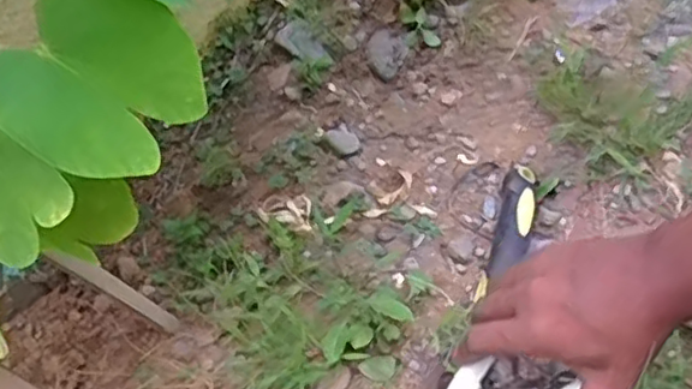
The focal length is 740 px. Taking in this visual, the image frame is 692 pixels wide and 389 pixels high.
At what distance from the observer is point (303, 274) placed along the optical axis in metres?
0.529

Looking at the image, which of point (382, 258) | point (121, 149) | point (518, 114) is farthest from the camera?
point (518, 114)

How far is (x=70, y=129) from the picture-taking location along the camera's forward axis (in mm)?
303

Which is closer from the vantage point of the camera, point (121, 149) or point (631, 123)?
point (121, 149)

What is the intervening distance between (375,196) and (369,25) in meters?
0.156

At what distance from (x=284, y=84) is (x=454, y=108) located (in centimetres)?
14.0

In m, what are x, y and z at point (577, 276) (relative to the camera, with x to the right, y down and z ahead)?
(0.122, 0.043, 0.389)

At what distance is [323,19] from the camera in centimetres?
63.9

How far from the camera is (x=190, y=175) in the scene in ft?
1.847

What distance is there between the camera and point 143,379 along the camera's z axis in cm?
48.3

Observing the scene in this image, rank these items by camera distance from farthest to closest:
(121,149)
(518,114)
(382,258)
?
1. (518,114)
2. (382,258)
3. (121,149)

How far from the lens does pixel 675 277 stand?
364 mm

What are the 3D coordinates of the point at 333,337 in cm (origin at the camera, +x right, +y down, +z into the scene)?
(-0.8, 9.3, 47.9)

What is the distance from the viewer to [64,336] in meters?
0.478

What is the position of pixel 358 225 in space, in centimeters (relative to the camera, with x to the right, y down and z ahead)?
(1.0, 2.3, 55.9)

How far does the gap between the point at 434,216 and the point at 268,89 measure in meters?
0.173

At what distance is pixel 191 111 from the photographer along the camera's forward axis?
1.022ft

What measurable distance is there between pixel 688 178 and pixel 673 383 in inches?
6.72

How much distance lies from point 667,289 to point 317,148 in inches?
11.55

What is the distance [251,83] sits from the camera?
0.615 metres

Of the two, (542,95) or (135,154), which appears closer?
(135,154)

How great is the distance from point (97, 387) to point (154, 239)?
0.117m

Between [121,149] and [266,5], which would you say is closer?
[121,149]
